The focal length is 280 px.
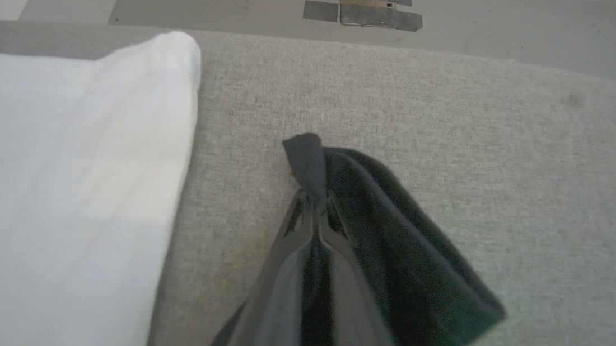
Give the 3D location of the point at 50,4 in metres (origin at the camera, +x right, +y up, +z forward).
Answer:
(-0.404, 0.265, 0.403)

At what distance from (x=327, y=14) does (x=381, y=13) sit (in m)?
0.106

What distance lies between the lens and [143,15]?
0.530 m

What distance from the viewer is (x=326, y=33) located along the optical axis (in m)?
0.527

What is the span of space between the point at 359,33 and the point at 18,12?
1.771ft

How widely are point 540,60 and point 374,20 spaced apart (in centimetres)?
32.8

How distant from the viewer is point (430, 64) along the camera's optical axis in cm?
15.0

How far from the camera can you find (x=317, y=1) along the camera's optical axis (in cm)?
54.4

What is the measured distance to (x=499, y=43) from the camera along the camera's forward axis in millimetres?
528

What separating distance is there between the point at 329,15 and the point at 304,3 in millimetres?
56

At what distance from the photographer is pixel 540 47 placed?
52.9 centimetres

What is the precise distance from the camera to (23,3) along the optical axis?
0.366 meters

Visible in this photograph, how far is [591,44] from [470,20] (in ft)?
0.833

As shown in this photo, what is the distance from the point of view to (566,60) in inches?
20.57

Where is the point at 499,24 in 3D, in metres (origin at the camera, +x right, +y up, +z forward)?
(0.383, 0.296, 0.541)

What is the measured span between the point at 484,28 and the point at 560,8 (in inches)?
7.66

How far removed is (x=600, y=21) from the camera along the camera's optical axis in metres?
0.555

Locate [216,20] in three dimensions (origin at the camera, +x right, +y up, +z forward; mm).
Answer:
(-178, 297, 529)
